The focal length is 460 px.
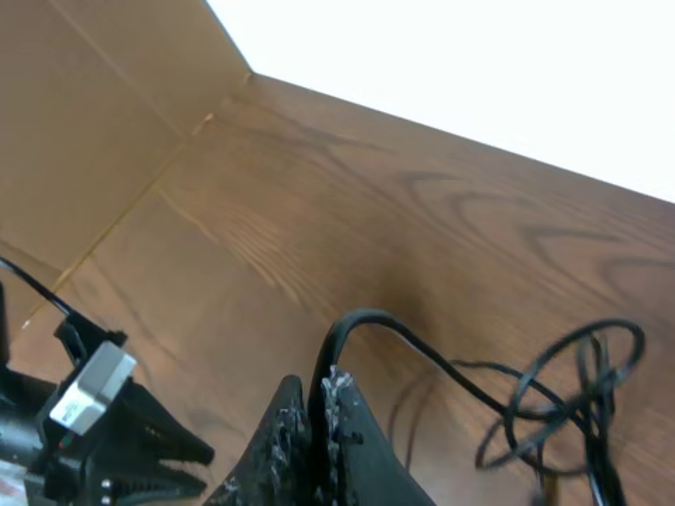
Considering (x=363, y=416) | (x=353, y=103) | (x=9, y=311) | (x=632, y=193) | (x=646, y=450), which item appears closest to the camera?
(x=363, y=416)

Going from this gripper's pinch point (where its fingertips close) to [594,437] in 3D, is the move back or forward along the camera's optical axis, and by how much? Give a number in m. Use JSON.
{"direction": "forward", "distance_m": 0.370}

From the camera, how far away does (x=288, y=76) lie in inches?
35.57

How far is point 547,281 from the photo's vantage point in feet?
1.818

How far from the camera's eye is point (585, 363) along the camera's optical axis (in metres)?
0.499

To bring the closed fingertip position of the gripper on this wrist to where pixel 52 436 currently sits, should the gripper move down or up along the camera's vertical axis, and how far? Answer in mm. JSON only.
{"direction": "down", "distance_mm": 83}

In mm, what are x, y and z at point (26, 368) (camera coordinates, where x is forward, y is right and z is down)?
(851, -612, 228)

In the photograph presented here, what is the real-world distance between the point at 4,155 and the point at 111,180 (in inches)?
7.73

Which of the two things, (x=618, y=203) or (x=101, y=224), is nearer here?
(x=618, y=203)

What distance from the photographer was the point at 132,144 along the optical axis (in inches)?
36.00

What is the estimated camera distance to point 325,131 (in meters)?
0.835

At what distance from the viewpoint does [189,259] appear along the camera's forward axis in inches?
31.99

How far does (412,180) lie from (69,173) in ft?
2.163

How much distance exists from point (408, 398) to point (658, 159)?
37.8 centimetres

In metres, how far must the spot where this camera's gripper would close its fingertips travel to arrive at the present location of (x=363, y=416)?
0.026

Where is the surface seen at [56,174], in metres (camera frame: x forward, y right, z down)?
(0.842, -0.543, -0.151)

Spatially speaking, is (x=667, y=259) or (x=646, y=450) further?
(x=667, y=259)

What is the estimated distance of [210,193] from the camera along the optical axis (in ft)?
2.886

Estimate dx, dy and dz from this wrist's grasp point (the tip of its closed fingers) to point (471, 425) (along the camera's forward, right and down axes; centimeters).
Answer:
(41.6, 15.3, 15.5)

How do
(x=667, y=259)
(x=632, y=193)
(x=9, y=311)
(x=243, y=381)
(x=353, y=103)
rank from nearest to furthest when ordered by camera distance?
(x=667, y=259) → (x=632, y=193) → (x=243, y=381) → (x=353, y=103) → (x=9, y=311)

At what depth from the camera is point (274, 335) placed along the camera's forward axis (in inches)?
26.19

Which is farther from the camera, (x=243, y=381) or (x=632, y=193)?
(x=243, y=381)

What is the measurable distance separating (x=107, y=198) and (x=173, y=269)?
10.32 inches

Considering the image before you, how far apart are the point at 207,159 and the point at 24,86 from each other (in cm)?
34.1

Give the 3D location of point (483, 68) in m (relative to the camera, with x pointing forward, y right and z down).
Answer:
(0.554, 0.173, -0.221)

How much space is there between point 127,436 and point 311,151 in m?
0.612

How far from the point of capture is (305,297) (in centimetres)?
67.6
